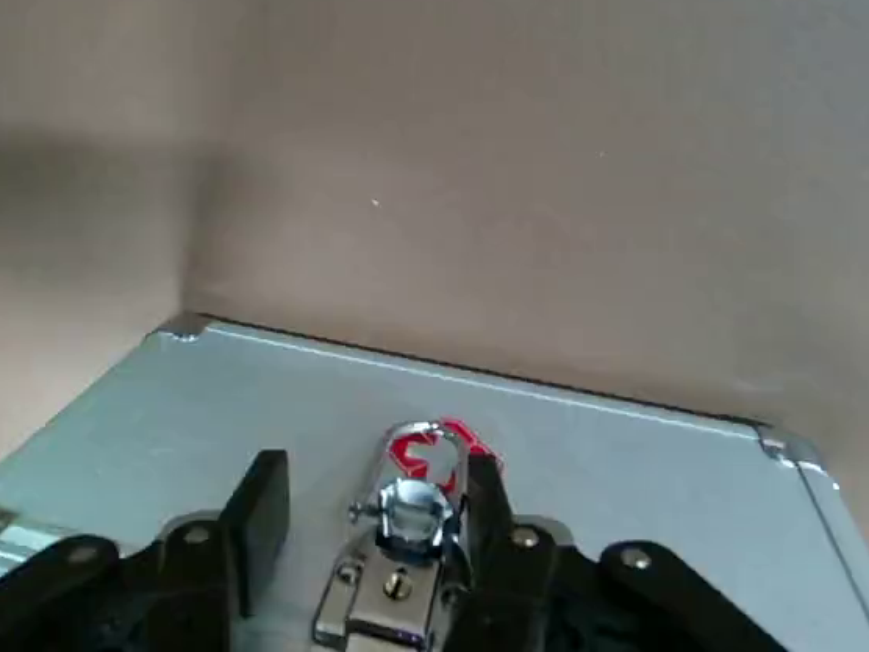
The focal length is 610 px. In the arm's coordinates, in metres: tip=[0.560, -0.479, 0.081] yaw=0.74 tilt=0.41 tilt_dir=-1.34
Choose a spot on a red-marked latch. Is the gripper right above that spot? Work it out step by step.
Red-marked latch: at (411, 502)
Spot straight below the gripper: (378, 482)
Offset right in the image ≈ 0.009 m
Offset up in the image ≈ -0.003 m
Image right, in the arm's axes = (cos(yaw), sin(yaw)) = (cos(0.74), sin(0.74)) = (0.738, 0.674)
Image up, in the arm's axes = (-sin(yaw), cos(yaw)) = (-0.674, 0.738)
Move = offset right × image right + offset up × image up = 0.009 × (0.738, 0.674) + (-0.003) × (-0.674, 0.738) = (0.009, 0.004) m
New position = tip + move = (0.560, -0.479) + (0.009, 0.004) = (0.569, -0.475) m
Length of the move = √(0.009² + 0.004²) = 0.010 m
Lined up (within 0.02 m)? 0.010 < 0.02, so yes
